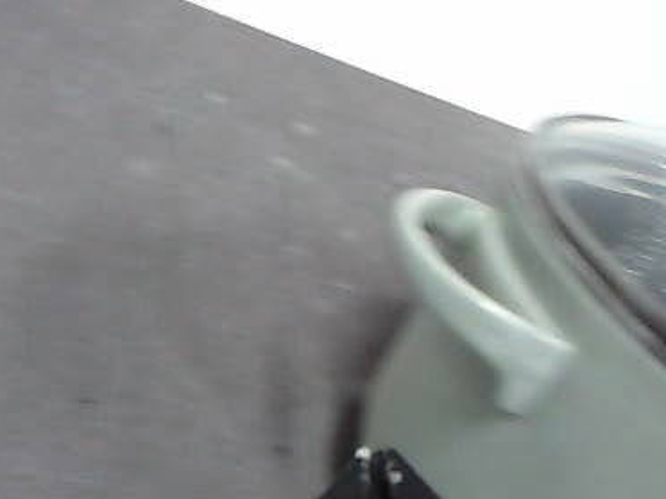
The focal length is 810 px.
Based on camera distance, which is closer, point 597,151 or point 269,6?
point 597,151

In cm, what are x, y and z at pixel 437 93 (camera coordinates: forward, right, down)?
(80.3, 10.2, -15.1)

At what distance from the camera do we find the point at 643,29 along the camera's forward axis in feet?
2.577

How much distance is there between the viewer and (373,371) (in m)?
0.371

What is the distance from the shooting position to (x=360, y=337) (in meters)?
0.392

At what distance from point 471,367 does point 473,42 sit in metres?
0.603

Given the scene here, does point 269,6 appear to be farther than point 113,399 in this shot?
Yes

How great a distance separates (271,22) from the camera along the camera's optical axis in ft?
2.483

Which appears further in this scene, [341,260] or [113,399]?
[341,260]

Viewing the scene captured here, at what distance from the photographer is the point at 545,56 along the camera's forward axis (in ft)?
2.603

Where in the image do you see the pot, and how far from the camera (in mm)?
(634, 494), 187 mm

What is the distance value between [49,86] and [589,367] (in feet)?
1.284

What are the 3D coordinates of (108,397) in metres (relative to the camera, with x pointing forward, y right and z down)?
(0.297, -0.081, 0.054)

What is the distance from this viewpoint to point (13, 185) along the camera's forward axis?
0.391m

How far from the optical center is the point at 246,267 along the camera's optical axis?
406 mm

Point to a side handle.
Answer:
[482,296]

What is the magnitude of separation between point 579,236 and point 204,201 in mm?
270

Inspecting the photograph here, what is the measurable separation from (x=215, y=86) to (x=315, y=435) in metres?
0.341

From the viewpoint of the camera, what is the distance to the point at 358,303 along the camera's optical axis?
16.42 inches
